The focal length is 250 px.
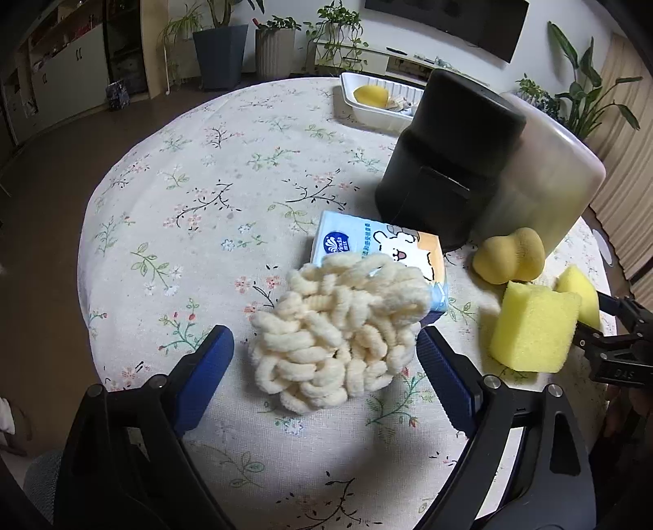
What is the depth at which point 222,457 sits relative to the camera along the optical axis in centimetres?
8.4

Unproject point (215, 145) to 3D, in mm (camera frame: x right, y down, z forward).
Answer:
(-108, -115, 216)

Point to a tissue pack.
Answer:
[386,248]

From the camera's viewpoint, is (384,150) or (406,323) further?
(384,150)

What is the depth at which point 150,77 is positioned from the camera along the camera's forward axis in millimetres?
1296

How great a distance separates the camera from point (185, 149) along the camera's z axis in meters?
0.209

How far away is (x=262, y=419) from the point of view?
99 millimetres

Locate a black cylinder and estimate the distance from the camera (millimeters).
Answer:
[449, 163], 126 millimeters

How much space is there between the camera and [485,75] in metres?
1.401

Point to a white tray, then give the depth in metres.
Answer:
[376, 110], 0.246 metres

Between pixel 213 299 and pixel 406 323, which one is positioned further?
pixel 213 299

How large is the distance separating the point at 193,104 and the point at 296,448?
1909 millimetres

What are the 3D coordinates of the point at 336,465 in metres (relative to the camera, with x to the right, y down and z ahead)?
(0.005, 0.096, 0.089)

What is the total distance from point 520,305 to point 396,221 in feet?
0.323

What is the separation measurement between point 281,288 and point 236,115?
0.793 feet

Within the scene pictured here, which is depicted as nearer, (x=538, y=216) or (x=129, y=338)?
(x=129, y=338)

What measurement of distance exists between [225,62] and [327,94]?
1.634 meters

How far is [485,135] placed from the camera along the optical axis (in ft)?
0.343

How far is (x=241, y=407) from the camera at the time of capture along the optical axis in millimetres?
100

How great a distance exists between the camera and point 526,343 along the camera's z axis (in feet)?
0.340
